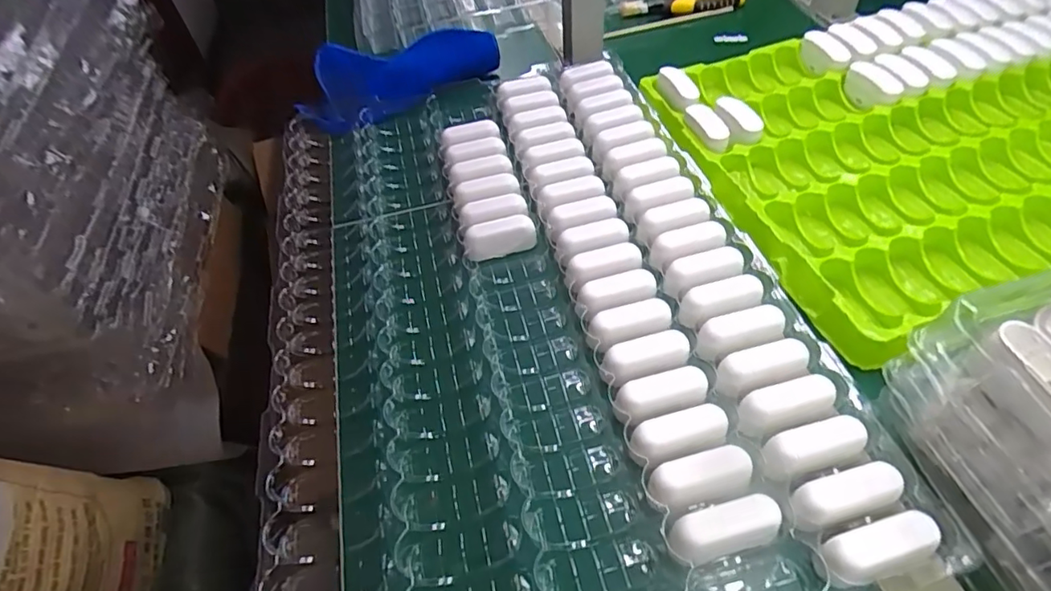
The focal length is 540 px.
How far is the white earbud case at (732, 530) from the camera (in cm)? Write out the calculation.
Endpoints: (669, 546), (781, 512)
Physical size ≈ 6.8 cm
Size in the image = √((781 - 669)² + (546 - 512)²) = 117 px
Depth = focal length · physical size / size in the image = 540 · 6.8 / 117 = 31.4 cm
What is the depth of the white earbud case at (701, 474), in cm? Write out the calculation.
Endpoints: (648, 492), (752, 464)
Physical size ≈ 6.7 cm
Size in the image = √((752 - 648)² + (492 - 464)²) = 108 px
Depth = focal length · physical size / size in the image = 540 · 6.7 / 108 = 33.5 cm
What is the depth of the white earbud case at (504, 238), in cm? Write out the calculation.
Endpoints: (463, 246), (536, 229)
Physical size ≈ 6.6 cm
Size in the image = √((536 - 463)² + (246 - 229)²) = 75 px
Depth = focal length · physical size / size in the image = 540 · 6.6 / 75 = 47.5 cm
